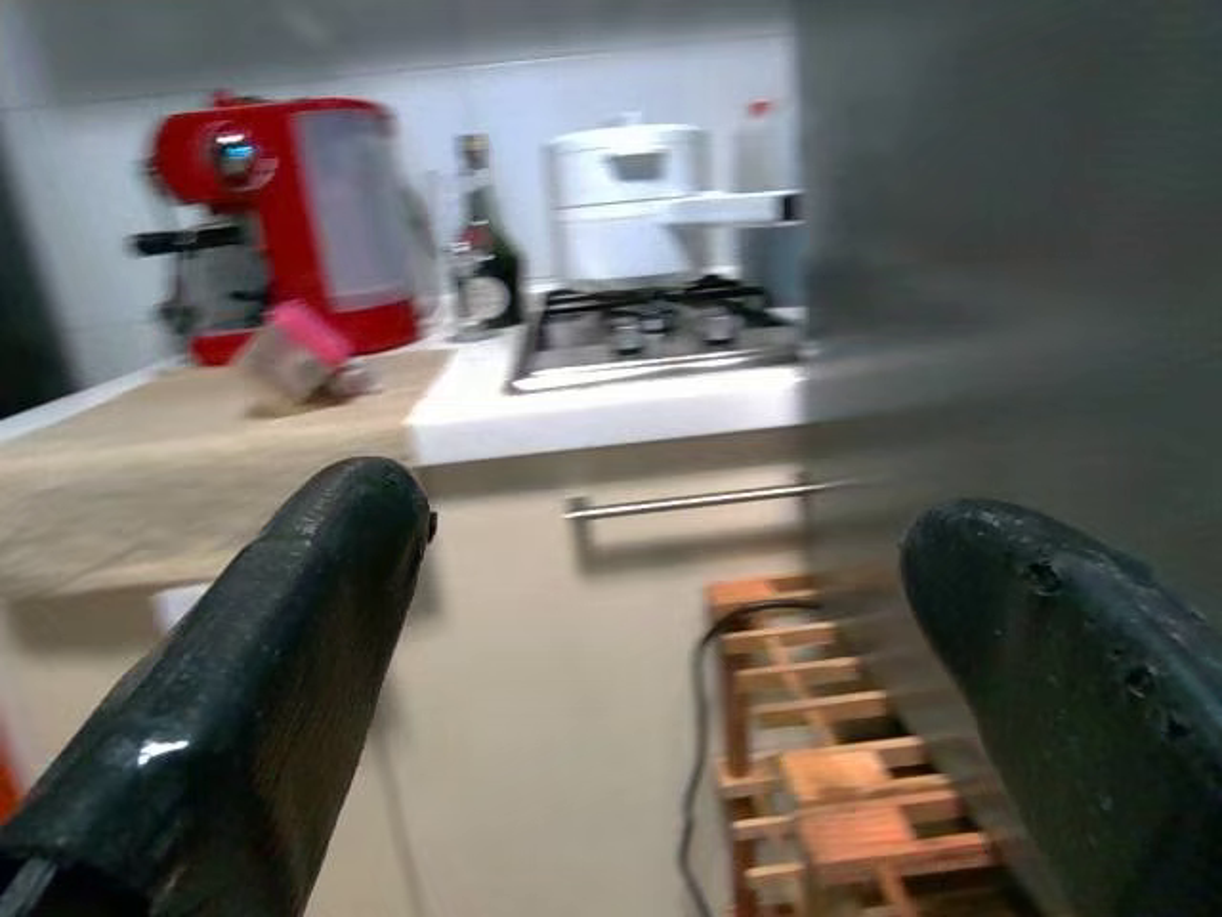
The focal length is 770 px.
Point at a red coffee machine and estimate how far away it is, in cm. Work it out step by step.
Location: (294, 182)
Opposite edges: (137, 235), (404, 215)
Span in pixels = √((404 − 137)² + (235 − 215)²) = 268 px
True span ≈ 31.9 cm
Depth = focal length × true span ÷ span in pixels = 770 × 31.9 ÷ 268 = 91.7 cm
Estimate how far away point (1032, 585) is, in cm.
7.6
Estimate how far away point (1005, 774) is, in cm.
8.4
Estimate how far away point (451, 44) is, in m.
0.998
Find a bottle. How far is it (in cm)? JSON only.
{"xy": [489, 262], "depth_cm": 95.7}
